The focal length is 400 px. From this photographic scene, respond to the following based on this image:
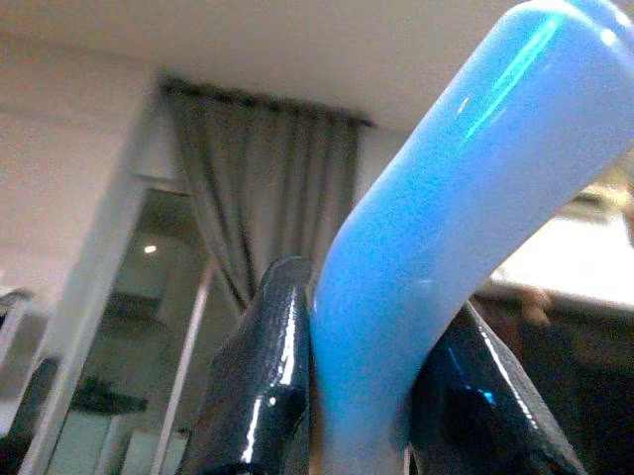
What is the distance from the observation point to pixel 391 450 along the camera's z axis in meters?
0.07

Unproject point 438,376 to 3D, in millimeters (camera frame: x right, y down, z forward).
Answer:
(19, 22, 62)

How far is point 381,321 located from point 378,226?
15mm

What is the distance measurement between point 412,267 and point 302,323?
20 millimetres

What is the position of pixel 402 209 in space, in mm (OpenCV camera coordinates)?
(13, -4, 61)

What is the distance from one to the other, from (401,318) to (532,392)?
0.02 metres

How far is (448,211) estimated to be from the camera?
0.06 metres

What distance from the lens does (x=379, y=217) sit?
63mm

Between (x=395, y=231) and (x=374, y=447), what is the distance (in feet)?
0.13

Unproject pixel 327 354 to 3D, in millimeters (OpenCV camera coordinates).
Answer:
(2, 20, 66)

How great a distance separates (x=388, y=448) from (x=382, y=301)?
0.098ft

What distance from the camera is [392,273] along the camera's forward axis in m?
0.06

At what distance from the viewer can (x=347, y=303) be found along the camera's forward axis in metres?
0.06

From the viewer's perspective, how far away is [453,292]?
0.200 feet

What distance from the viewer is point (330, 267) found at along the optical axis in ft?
0.22

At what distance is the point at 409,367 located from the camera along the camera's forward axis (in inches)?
2.55

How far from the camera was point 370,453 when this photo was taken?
0.230 feet
